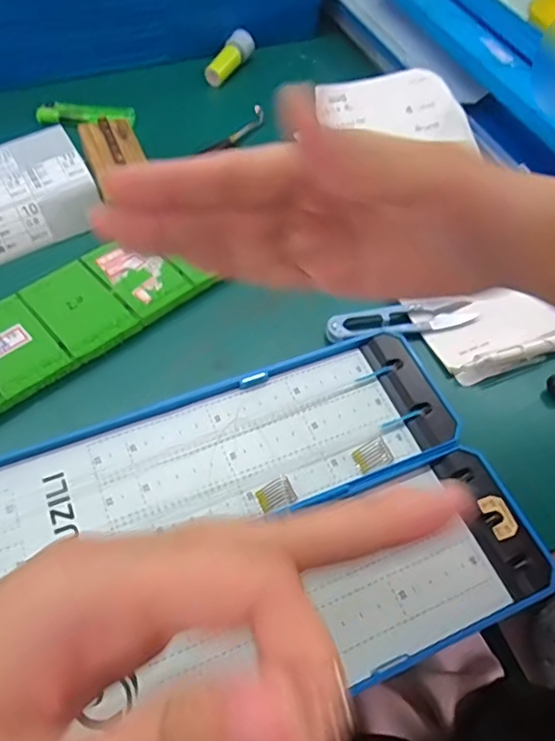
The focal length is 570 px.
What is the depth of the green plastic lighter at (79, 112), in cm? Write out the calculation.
Opposite edges: (35, 113), (135, 114)
Real size ≈ 8.4 cm
Apparent size = sqrt((135 - 35)^2 + (114 - 113)^2) = 100 px
Depth = focal length * real size / apparent size = 570 * 8.4 / 100 = 47.9 cm
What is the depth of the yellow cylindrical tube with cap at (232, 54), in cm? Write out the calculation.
Opposite edges: (250, 34), (209, 85)
Real size ≈ 6.1 cm
Apparent size = sqrt((250 - 209)^2 + (85 - 34)^2) = 65 px
Depth = focal length * real size / apparent size = 570 * 6.1 / 65 = 53.5 cm
